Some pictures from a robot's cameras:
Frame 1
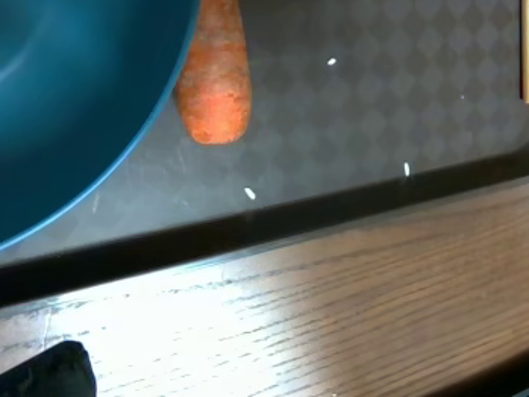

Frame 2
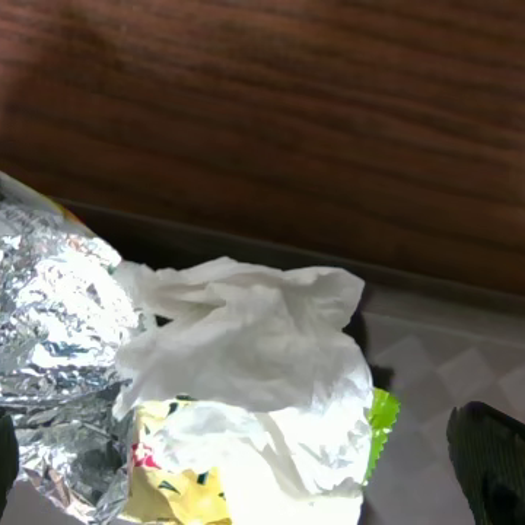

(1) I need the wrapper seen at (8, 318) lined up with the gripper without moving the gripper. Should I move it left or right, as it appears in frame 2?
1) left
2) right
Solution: 2
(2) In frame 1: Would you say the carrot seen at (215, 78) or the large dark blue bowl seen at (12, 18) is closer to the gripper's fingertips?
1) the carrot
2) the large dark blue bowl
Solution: 1
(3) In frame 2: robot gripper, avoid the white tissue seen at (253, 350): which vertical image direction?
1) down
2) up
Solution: 1
